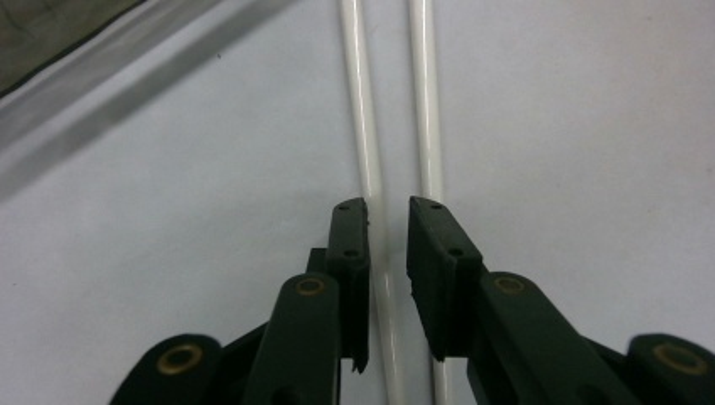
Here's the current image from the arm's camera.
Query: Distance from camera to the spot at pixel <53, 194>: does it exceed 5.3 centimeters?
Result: Yes.
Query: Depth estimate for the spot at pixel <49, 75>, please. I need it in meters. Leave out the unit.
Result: 0.111
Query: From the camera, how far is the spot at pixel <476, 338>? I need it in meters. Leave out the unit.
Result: 0.072
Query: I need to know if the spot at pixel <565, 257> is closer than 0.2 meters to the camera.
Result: Yes.
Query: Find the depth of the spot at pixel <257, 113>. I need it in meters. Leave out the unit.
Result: 0.116
